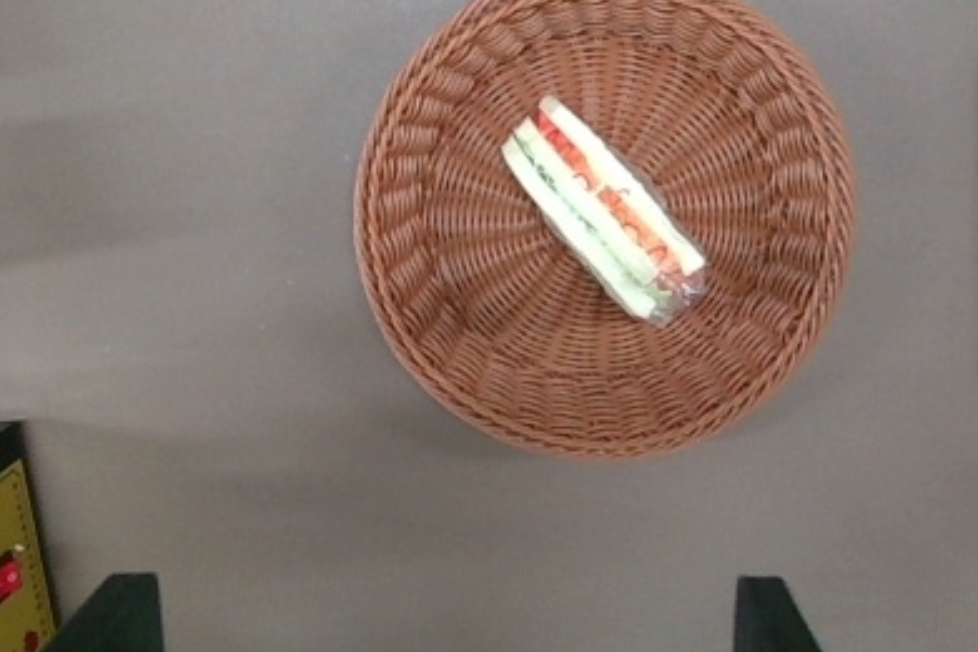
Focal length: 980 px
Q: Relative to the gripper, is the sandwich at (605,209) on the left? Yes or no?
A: no
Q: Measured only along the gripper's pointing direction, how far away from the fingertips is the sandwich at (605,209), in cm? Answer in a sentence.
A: The remaining forward travel before the fingers are even with the sandwich at (605,209) is 38.0cm.
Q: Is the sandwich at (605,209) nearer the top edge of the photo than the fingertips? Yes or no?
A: Yes.
